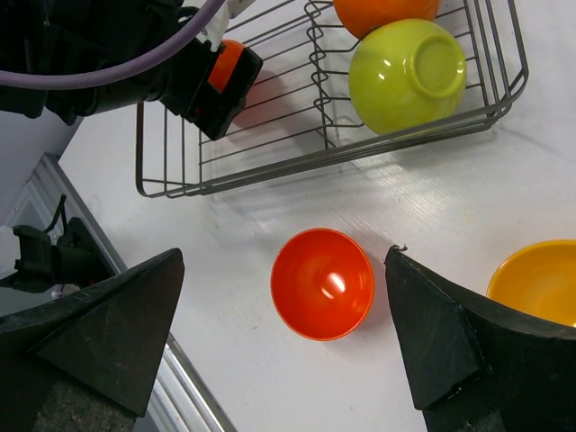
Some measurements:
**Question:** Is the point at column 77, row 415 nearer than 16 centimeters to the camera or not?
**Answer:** Yes.

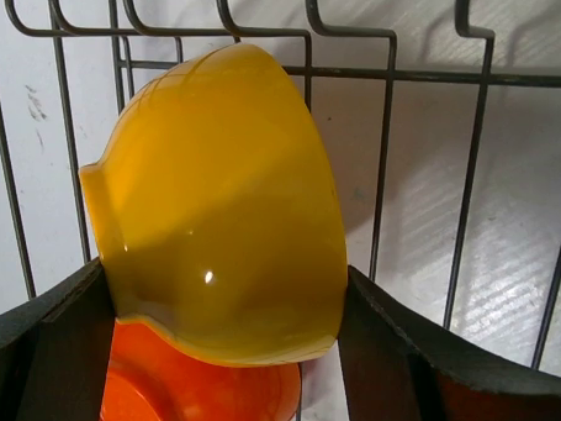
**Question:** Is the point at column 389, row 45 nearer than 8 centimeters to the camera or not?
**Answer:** No.

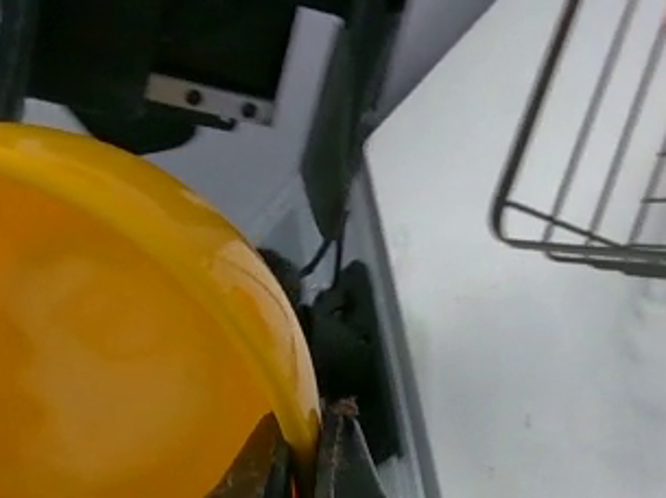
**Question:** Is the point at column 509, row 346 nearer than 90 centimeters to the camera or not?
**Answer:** Yes.

